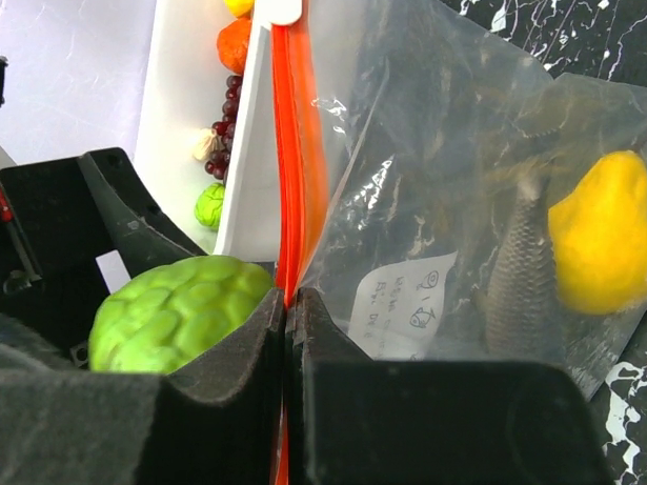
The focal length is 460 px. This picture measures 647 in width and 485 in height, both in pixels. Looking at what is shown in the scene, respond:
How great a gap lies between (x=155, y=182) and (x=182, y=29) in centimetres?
21.7

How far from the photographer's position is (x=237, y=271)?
15.6cm

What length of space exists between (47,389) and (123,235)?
20.1cm

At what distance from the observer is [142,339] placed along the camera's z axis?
133mm

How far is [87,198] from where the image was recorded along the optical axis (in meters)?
0.22

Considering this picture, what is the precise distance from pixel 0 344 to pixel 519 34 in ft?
1.28

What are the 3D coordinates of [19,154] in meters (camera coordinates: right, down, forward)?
(-0.402, -0.117, 0.589)

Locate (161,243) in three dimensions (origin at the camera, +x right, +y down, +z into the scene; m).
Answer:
(-0.075, 0.000, 0.210)

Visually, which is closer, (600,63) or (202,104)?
(600,63)

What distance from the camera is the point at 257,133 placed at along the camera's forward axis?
1.377 ft

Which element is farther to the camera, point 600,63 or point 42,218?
point 600,63

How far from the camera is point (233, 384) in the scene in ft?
0.24

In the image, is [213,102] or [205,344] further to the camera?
[213,102]

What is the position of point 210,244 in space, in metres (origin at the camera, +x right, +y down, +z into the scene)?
(-0.157, 0.003, 0.632)

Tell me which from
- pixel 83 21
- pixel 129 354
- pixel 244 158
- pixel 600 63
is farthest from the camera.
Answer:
pixel 83 21

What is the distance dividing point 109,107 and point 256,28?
345 mm

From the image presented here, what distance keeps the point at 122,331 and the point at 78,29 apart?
0.61 metres

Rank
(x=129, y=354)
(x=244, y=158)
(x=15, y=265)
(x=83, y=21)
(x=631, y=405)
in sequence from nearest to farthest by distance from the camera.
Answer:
(x=129, y=354) < (x=15, y=265) < (x=631, y=405) < (x=244, y=158) < (x=83, y=21)

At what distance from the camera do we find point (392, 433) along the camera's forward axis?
3.1 centimetres

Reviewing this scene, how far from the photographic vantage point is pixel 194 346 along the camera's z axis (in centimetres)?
13.3

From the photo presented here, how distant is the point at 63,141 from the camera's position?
615 mm

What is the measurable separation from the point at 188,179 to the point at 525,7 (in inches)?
19.40

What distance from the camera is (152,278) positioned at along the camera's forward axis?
0.15 m
